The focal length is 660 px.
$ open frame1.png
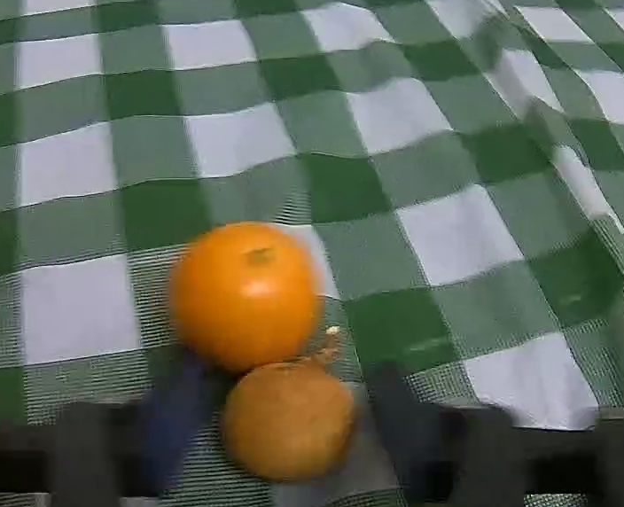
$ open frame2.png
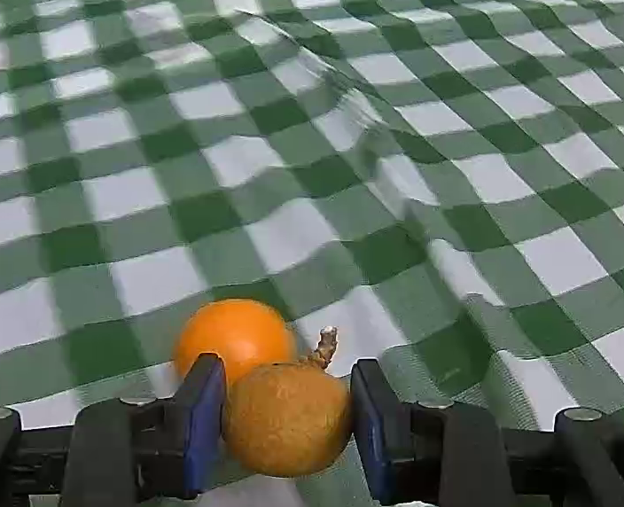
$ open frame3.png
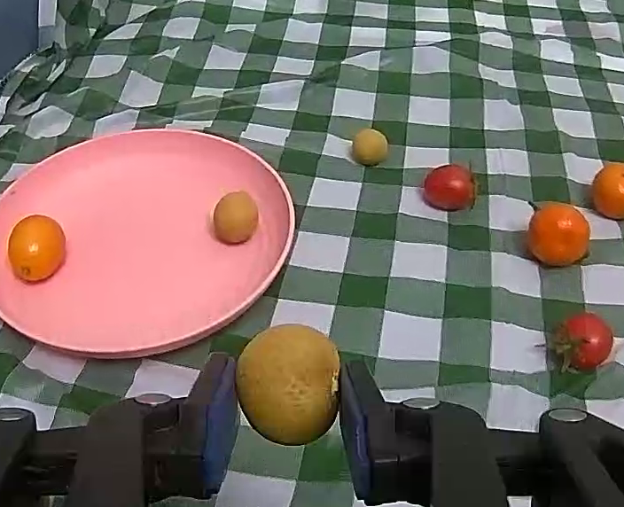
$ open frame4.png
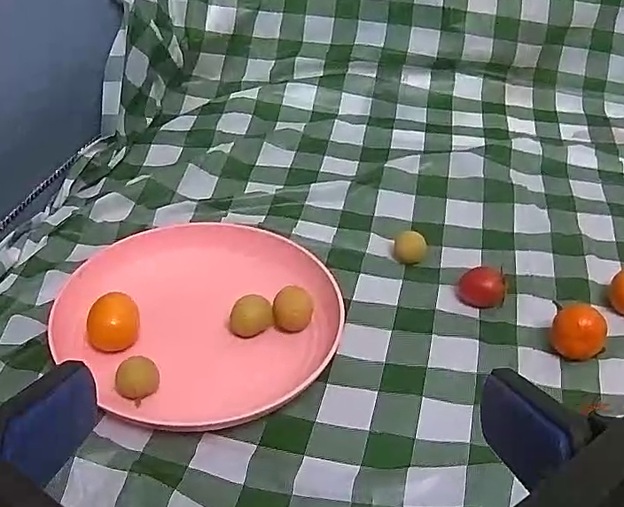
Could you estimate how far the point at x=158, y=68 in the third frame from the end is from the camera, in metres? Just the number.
0.39

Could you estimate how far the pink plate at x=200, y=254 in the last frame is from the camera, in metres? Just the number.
0.52

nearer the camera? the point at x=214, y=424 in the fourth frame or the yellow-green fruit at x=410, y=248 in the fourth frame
point at x=214, y=424 in the fourth frame

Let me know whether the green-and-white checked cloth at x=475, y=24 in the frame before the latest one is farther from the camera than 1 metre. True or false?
false

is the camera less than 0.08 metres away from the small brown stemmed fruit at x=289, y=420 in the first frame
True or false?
false

